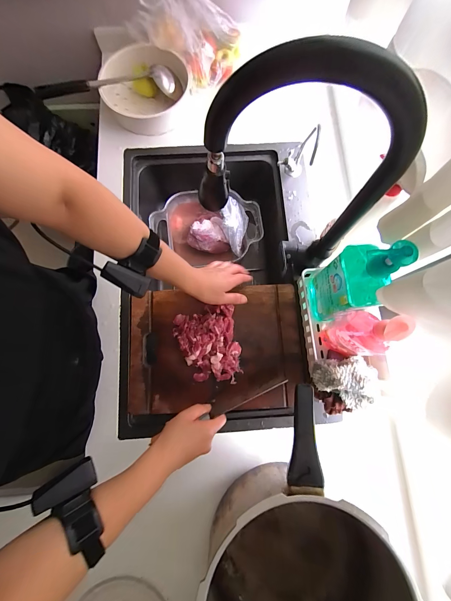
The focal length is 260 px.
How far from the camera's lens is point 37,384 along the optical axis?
1.097 ft

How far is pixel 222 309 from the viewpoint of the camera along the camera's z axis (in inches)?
22.28

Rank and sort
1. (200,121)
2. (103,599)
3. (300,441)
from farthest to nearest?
1. (200,121)
2. (103,599)
3. (300,441)

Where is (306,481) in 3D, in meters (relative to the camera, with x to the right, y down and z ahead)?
(0.114, 0.253, 0.365)

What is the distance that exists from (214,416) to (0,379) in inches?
12.11

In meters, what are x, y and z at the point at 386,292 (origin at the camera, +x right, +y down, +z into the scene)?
(0.212, -0.011, 0.343)

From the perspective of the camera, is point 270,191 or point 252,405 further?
point 270,191

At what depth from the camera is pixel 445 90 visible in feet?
1.09

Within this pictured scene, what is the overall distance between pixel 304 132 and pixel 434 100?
33.3 cm

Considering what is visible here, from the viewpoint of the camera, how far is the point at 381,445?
19.78 inches

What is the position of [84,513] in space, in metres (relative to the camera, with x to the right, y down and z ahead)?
(-0.169, 0.255, 0.314)

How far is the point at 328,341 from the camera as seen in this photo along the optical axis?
0.54m

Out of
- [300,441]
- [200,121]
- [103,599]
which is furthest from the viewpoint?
[200,121]

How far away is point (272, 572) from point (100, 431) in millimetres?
406

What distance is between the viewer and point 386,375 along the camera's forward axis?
0.49 m

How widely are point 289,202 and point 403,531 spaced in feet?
2.18

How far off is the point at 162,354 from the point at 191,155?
507 millimetres

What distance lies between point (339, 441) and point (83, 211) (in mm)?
602

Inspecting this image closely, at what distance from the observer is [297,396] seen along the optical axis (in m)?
0.41

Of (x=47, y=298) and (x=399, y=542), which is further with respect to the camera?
(x=399, y=542)

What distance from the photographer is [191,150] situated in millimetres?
680

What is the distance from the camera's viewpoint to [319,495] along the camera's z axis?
0.35m

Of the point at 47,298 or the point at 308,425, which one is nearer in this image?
the point at 47,298
